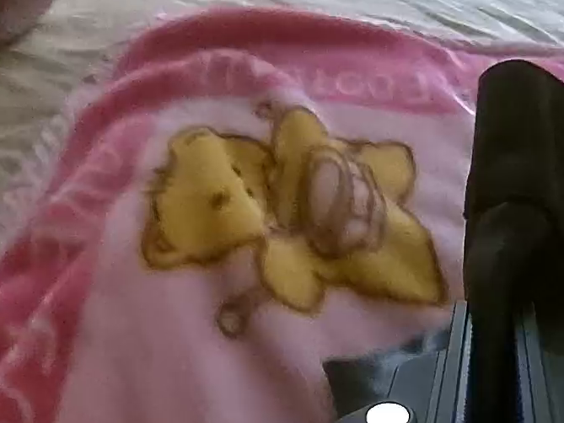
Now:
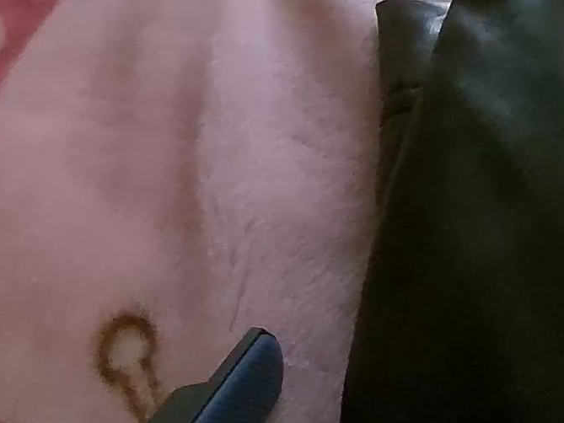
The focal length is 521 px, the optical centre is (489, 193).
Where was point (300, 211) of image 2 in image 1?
out of view
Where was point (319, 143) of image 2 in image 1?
out of view
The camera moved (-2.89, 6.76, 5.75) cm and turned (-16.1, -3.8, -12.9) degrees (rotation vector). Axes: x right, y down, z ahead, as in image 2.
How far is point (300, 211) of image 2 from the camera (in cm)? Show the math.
Match in image 1: out of view, so can't triangulate
Estimated depth ≈ 13.6 cm
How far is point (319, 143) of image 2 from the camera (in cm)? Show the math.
Match in image 1: out of view, so can't triangulate
Estimated depth ≈ 15.0 cm
